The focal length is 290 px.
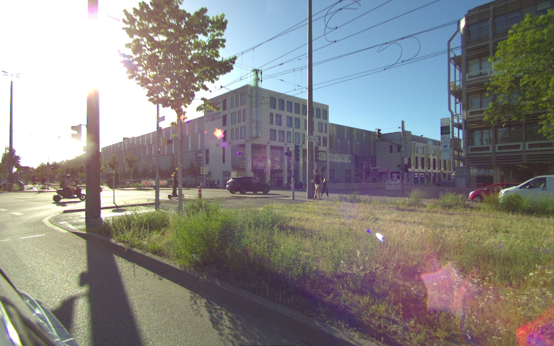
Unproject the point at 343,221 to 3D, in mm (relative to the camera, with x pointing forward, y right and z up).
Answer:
(8628, 2111, -1441)

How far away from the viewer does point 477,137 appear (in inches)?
1473

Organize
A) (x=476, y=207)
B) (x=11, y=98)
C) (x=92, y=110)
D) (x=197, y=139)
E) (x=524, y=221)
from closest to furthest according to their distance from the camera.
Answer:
1. (x=524, y=221)
2. (x=92, y=110)
3. (x=476, y=207)
4. (x=11, y=98)
5. (x=197, y=139)

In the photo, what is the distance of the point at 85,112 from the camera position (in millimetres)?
10215

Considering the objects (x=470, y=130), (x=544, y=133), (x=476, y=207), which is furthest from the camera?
(x=470, y=130)

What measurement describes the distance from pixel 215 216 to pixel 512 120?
35137 millimetres

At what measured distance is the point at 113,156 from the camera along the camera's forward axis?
189ft

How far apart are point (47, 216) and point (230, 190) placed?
1628 cm

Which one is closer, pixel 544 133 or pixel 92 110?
pixel 92 110

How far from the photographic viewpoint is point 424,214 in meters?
10.2

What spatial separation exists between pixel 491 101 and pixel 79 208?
125 ft

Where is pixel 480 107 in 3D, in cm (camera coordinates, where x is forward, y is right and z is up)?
(3730, 2688, 820)

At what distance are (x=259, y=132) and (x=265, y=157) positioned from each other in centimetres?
709

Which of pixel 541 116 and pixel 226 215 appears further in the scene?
pixel 541 116

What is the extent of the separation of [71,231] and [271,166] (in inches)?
2379

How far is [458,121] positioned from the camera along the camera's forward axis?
36.8 metres

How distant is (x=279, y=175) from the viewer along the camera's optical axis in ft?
240

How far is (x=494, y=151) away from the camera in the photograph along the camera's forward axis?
101 feet

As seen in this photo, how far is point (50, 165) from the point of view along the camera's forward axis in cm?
3924

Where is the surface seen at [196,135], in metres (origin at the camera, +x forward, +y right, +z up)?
(75.58, -20.16, 9.27)

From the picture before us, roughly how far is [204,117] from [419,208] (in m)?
65.4

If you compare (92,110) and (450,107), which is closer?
(92,110)

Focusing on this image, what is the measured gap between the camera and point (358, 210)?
11.7 meters
